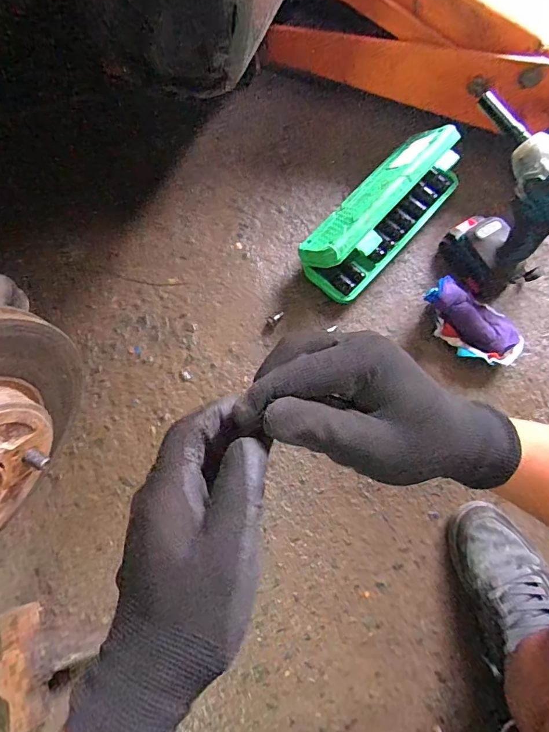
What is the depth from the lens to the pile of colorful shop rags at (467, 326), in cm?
61.7
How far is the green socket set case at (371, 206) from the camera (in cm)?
63.4
